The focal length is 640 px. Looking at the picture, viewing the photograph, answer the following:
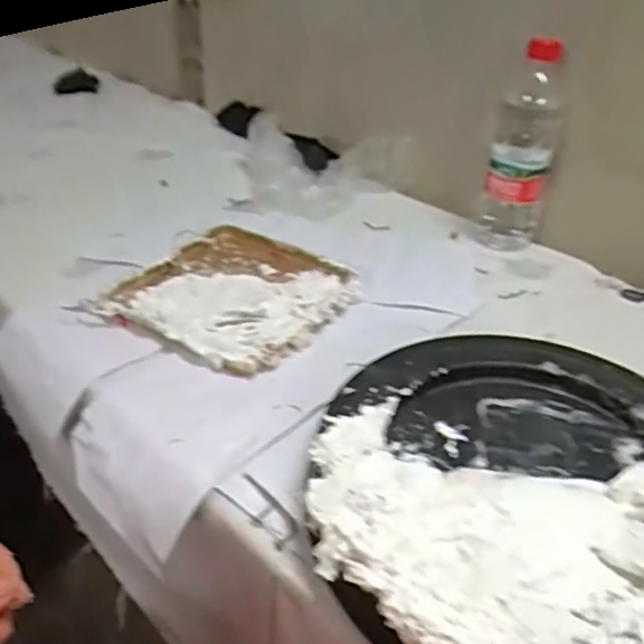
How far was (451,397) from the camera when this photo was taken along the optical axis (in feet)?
1.588

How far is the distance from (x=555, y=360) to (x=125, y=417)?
1.103 ft

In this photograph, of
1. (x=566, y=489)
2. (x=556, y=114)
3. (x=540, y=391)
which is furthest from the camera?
(x=556, y=114)

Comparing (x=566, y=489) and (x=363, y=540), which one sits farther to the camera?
(x=566, y=489)

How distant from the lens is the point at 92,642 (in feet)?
3.477

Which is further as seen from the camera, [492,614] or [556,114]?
[556,114]

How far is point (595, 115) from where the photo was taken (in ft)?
2.235

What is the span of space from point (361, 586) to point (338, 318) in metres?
0.298

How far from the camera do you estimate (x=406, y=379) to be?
1.550 ft

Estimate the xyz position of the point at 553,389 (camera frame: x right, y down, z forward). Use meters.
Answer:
(0.176, 0.051, 0.488)

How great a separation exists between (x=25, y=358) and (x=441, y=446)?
37.2 centimetres

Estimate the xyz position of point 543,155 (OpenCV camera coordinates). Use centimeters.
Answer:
(24.1, -18.1, 70.0)

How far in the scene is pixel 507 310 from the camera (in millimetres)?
633

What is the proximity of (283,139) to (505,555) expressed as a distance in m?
0.678

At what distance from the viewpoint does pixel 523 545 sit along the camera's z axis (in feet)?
1.189

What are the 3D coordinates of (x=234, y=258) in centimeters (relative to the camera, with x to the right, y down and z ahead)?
(-9.5, -6.9, 69.9)

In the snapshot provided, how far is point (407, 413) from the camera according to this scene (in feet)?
1.518

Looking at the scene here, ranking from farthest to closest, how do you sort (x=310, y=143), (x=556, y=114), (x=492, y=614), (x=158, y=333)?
1. (x=310, y=143)
2. (x=556, y=114)
3. (x=158, y=333)
4. (x=492, y=614)

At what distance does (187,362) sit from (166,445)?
0.288 ft

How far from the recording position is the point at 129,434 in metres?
0.489

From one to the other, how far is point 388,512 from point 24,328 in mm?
375

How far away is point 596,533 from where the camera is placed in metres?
0.378

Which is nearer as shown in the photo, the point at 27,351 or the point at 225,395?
the point at 225,395
